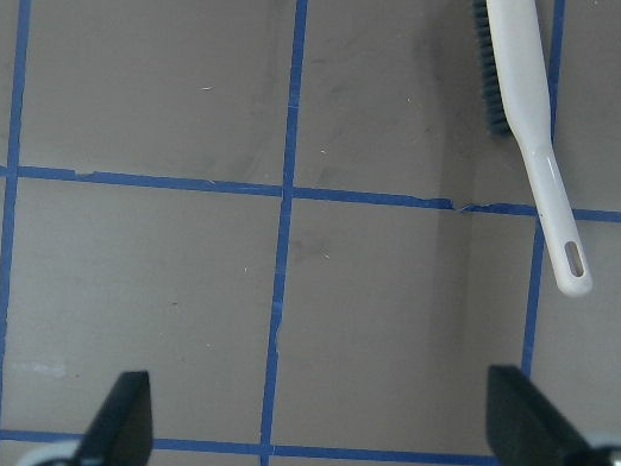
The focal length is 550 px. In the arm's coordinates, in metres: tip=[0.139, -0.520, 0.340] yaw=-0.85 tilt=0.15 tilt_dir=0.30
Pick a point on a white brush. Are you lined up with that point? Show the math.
White brush: at (522, 98)
Where the gripper would land: (270, 257)
Gap right in the picture ~ 0.208 m
Gap up in the picture ~ 0.131 m
Picture right, in the arm's axes = (cos(yaw), sin(yaw)) = (cos(-0.85), sin(-0.85)) = (0.660, -0.751)
Picture up, in the arm's axes = (-sin(yaw), cos(yaw)) = (0.751, 0.660)
Move = gap right * picture right + gap up * picture up = 0.208 * (0.660, -0.751) + 0.131 * (0.751, 0.660) = (0.236, -0.070) m
Target = tip + move = (0.139, -0.520) + (0.236, -0.070) = (0.375, -0.590) m
Distance to move = sqrt(0.236**2 + (-0.070)**2) = 0.246 m
Lined up (within 0.02 m)? 0.246 >= 0.02, so no
